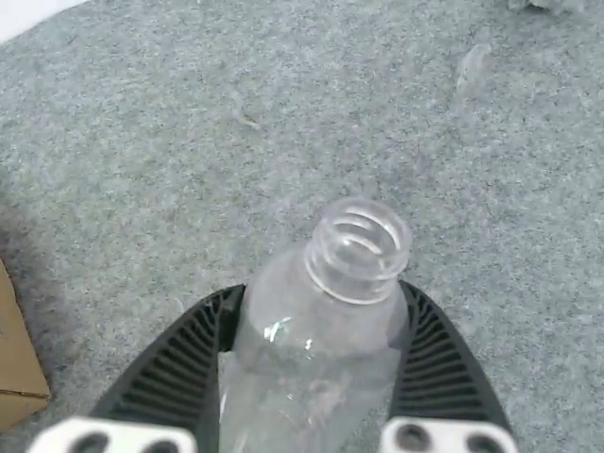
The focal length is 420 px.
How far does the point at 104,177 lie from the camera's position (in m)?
0.31

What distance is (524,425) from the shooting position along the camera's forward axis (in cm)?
21.2

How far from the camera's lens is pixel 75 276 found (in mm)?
277

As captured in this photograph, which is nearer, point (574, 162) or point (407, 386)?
point (407, 386)

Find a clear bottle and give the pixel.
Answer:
[327,329]

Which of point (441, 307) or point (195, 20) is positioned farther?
point (195, 20)

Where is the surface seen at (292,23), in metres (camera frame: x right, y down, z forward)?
(-0.016, -0.172, 0.360)

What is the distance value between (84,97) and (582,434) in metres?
0.41

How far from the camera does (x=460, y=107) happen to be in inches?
11.95

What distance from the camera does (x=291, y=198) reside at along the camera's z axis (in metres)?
0.28

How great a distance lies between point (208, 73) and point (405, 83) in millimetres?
157

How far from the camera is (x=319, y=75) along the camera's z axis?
13.00 inches

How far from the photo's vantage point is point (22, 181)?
1.040 ft

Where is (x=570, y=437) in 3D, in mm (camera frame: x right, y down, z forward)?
(127, 103, 207)

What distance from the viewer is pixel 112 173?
1.019 feet

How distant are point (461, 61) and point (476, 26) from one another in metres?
0.04

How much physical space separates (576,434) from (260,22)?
1.187ft

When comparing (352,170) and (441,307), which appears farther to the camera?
(352,170)
